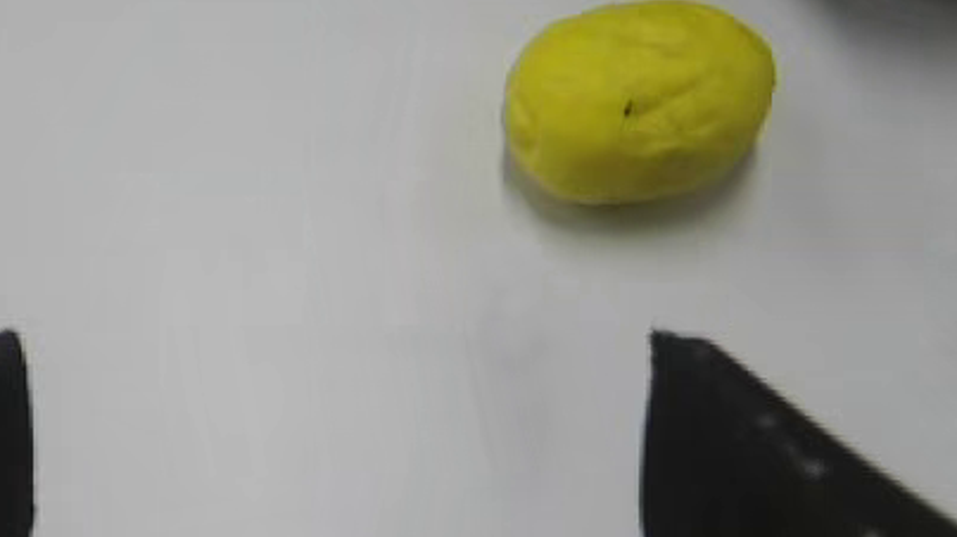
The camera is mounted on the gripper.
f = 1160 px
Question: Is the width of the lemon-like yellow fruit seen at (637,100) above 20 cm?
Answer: No.

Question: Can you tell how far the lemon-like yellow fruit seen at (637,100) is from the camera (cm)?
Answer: About 33.6 cm.

